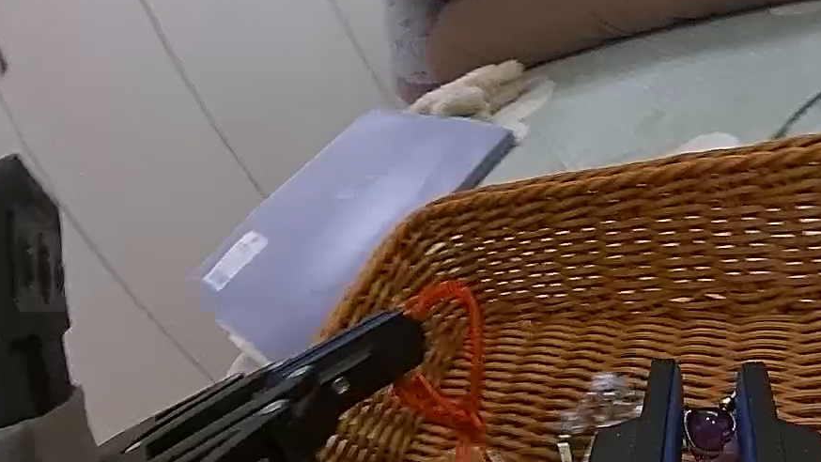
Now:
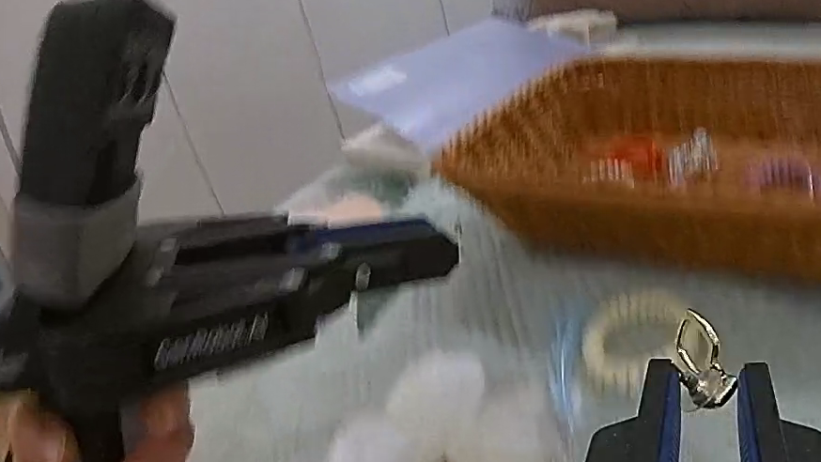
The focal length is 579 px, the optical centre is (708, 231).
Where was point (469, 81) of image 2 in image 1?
[333, 233]
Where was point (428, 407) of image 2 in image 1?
out of view
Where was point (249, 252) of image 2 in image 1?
moved
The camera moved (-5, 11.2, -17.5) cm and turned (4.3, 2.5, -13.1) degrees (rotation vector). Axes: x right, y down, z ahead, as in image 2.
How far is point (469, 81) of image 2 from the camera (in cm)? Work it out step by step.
Match in image 1: (333, 233)
Lens distortion: too large to triangulate
Depth by eye ≈ 52.2 cm
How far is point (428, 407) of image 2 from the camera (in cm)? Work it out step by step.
Match in image 1: out of view, so can't triangulate
Depth by eye ≈ 24.2 cm
